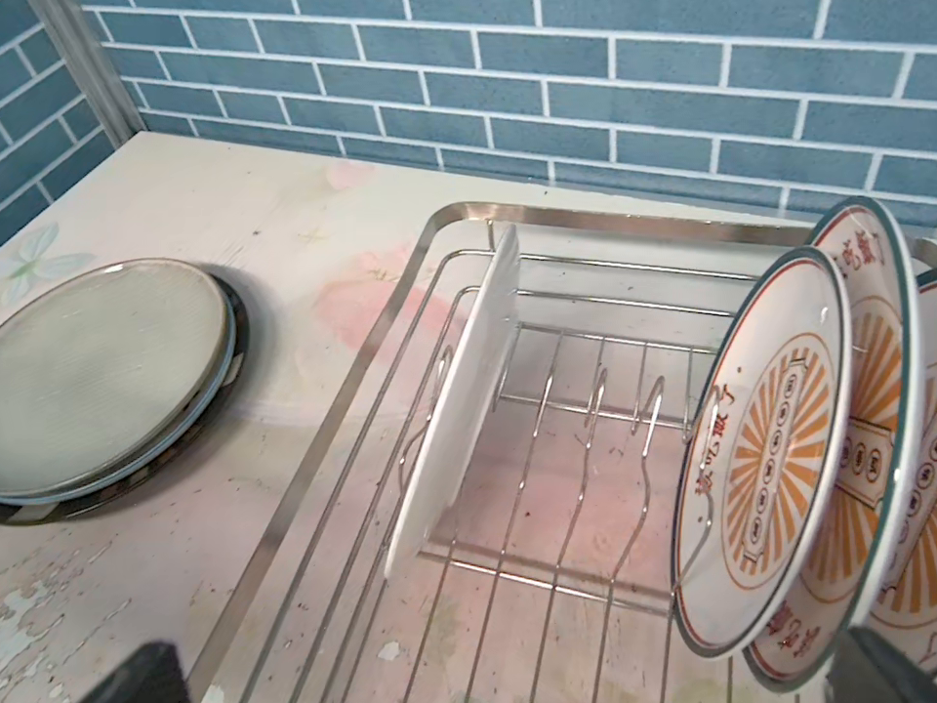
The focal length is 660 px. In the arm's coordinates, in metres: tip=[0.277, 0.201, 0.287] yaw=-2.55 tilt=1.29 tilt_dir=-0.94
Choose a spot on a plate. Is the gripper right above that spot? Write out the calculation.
Plate: at (770, 412)
Where the gripper would land: below the image
Gap right in the image ≈ 0.111 m
Gap up in the image ≈ 0.158 m
Image right, in the arm's axes = (cos(yaw), sin(yaw)) = (cos(-2.55), sin(-2.55)) = (-0.830, -0.558)
Image up, in the arm's axes = (-sin(yaw), cos(yaw)) = (0.558, -0.830)
Move = gap right * image right + gap up * image up = 0.111 * (-0.830, -0.558) + 0.158 * (0.558, -0.830) = (-0.004, -0.193) m
Goal = tip + move = (0.277, 0.201) + (-0.004, -0.193) = (0.273, 0.008) m
Distance to move = sqrt((-0.004)^2 + (-0.193)^2) = 0.193 m
Lined up (within 0.02 m)? 0.193 >= 0.02, so no
